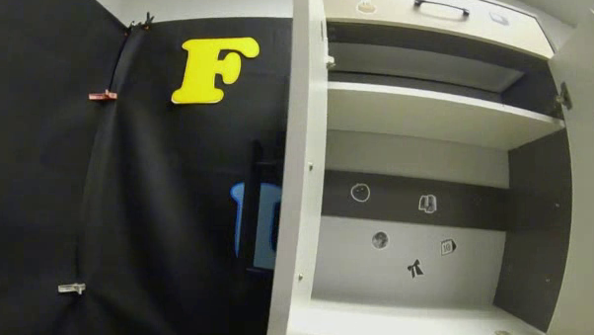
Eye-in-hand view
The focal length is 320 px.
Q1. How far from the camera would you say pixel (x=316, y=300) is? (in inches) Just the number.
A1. 25.5

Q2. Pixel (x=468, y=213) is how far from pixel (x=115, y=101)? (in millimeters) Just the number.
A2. 1152

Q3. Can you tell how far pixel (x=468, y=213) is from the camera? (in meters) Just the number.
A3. 0.714

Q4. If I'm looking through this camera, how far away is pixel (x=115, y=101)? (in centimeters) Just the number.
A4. 95.8

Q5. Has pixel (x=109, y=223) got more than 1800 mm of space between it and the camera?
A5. Nope

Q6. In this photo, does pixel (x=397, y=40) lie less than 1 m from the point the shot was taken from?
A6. Yep

